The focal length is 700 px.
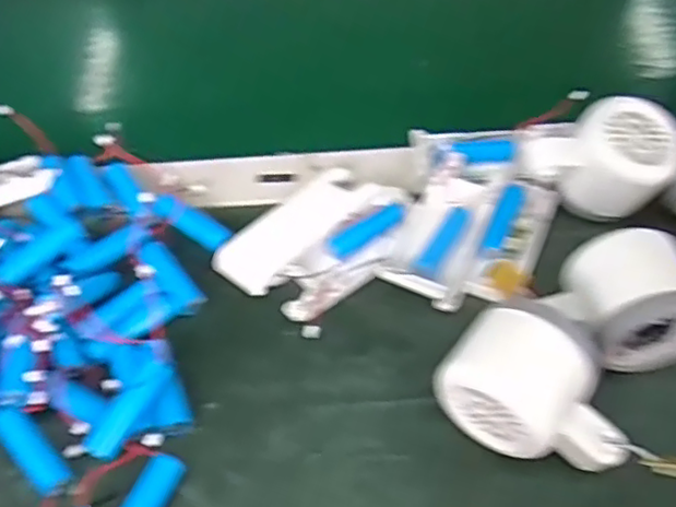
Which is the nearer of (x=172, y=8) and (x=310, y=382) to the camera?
(x=310, y=382)

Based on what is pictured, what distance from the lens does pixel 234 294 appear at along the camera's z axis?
15.51 inches

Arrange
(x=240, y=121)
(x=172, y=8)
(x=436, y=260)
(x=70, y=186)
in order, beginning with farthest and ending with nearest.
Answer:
(x=240, y=121), (x=172, y=8), (x=70, y=186), (x=436, y=260)

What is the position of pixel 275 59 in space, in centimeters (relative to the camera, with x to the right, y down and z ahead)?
(-7.9, -24.7, 89.0)

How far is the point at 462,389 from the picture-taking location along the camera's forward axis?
32.2 centimetres

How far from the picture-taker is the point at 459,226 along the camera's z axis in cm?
40.1

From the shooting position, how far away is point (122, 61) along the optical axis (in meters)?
0.808

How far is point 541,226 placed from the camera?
0.417m

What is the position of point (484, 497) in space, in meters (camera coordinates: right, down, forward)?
(0.069, 0.114, 0.328)

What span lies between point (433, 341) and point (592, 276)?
0.291 ft

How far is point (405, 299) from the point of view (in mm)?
392

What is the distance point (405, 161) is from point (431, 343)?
0.129 metres

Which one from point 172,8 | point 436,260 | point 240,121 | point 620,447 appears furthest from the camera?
point 240,121

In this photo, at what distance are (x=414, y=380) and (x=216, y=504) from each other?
11.7 cm

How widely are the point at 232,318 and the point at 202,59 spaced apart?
55.0 cm

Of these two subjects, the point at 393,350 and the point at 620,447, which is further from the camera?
the point at 393,350

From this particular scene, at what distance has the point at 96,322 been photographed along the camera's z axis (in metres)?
0.373

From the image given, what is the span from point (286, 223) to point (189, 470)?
14.6 centimetres

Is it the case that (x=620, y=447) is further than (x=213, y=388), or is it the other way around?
(x=213, y=388)

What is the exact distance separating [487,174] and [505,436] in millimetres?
173

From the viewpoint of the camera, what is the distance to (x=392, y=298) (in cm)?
39.2

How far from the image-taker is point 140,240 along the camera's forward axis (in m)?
0.398

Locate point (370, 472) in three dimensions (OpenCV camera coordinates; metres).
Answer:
(0.016, 0.106, 0.338)
